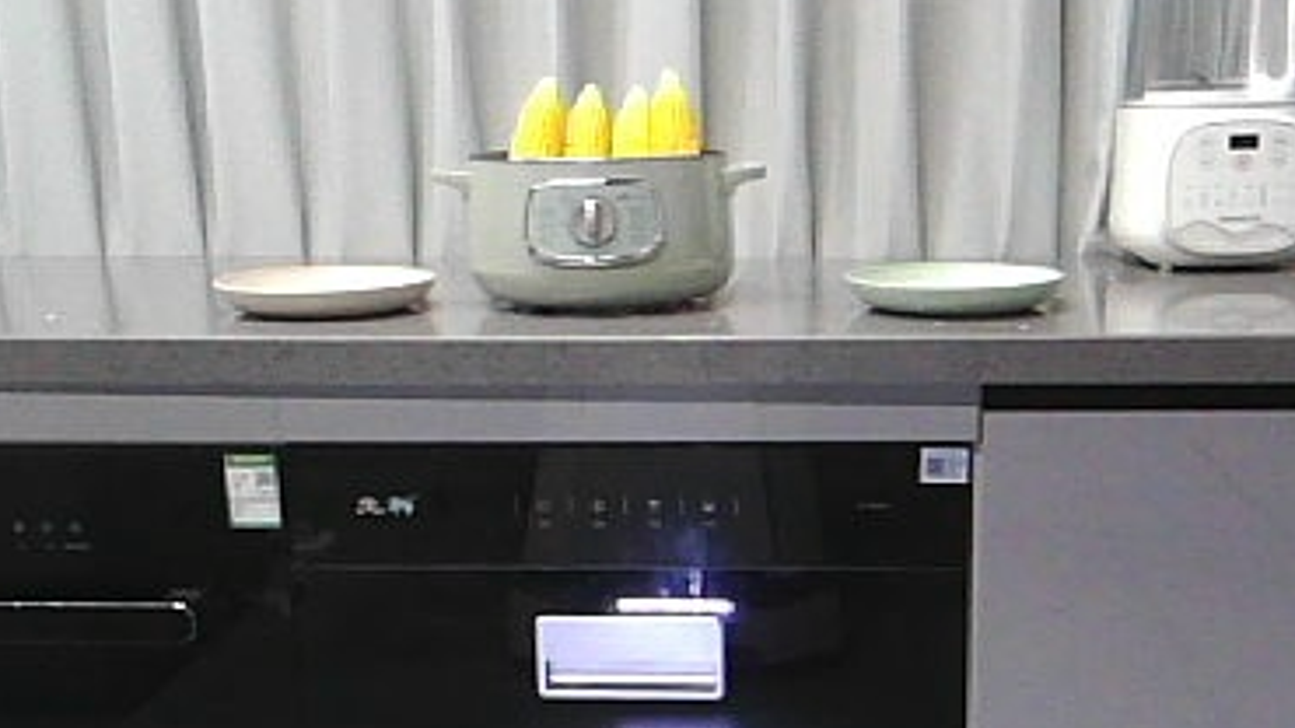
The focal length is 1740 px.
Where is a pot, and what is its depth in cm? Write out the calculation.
Pixel: (575, 229)
Edge pixels: (600, 160), (602, 311)
Span in pixels = sqrt((602 - 600)^2 + (311 - 160)^2) = 151 px
Physical span: about 12.8 cm
Distance = focal length * physical span / span in pixels = 1740 * 12.8 / 151 = 147.5 cm
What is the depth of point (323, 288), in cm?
155.3
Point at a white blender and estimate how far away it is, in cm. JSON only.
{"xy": [1212, 166], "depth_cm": 177.9}
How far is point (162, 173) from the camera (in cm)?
204.7
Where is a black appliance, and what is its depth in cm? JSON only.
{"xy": [614, 677], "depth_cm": 153.0}
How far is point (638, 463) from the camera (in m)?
1.471
